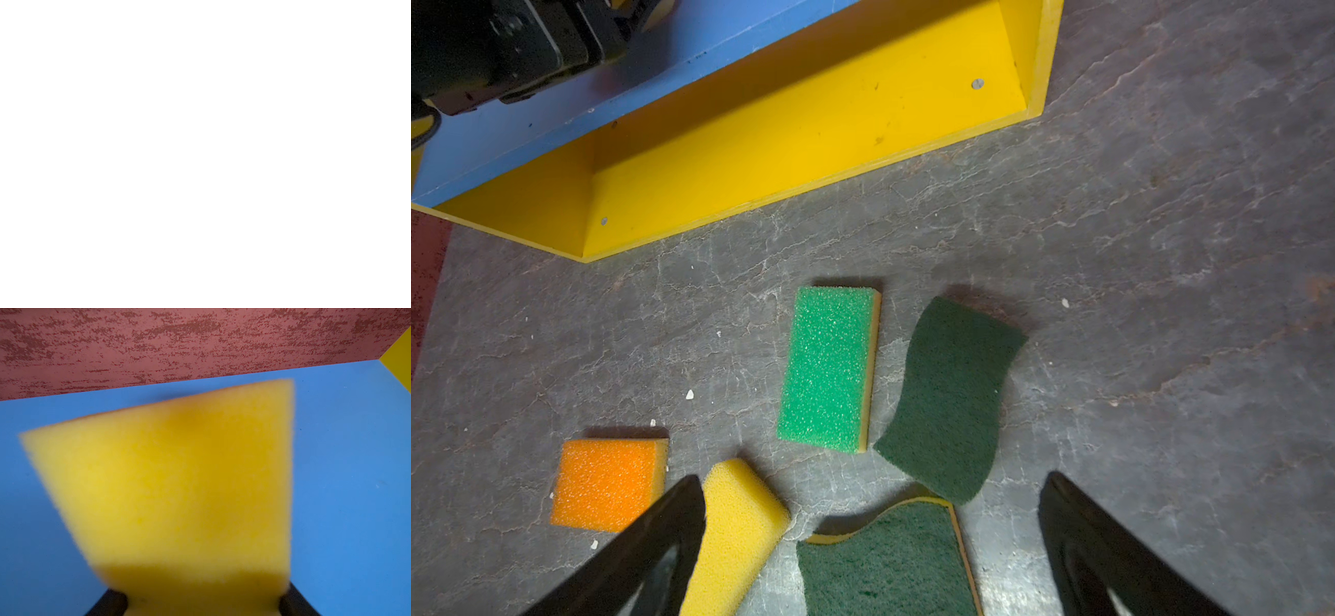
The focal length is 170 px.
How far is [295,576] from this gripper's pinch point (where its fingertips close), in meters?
0.061

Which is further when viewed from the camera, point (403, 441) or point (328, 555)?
point (403, 441)

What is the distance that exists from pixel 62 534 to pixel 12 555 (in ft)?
0.093

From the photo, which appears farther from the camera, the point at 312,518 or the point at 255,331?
the point at 255,331

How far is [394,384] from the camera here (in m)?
0.185

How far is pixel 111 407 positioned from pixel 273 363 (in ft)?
0.987

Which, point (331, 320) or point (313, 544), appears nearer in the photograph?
point (313, 544)

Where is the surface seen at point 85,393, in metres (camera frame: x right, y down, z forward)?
(-0.111, -0.060, 0.158)

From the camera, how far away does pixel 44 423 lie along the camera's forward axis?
0.468ft

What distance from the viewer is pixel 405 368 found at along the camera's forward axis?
182 mm

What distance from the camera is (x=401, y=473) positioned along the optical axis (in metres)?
0.141

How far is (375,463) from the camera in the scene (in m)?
0.143

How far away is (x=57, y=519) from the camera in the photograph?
112 mm

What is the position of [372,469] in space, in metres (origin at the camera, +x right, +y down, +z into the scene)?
(0.133, 0.005, 0.141)

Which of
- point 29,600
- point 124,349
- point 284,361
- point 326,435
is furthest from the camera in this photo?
point 284,361

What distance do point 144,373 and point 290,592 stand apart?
0.335m

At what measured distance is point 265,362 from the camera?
1.063ft

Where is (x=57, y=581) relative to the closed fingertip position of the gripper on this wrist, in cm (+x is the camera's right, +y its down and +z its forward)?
(-8.2, 1.5, 0.4)

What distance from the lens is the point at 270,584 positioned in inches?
2.82

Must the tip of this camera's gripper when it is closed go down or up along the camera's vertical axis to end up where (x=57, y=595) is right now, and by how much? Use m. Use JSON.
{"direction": "down", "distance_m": 0.020}

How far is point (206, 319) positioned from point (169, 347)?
0.220 ft

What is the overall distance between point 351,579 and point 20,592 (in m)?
0.194

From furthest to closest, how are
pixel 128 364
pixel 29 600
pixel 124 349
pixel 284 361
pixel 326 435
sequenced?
pixel 284 361
pixel 128 364
pixel 124 349
pixel 326 435
pixel 29 600

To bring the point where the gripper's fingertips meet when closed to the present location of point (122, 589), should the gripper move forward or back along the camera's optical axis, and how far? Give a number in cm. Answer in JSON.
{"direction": "back", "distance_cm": 2.7}

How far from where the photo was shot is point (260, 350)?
30.0 centimetres

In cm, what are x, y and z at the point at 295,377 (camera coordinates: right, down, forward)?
(9.4, -8.2, 18.2)

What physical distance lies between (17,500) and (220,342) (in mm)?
301
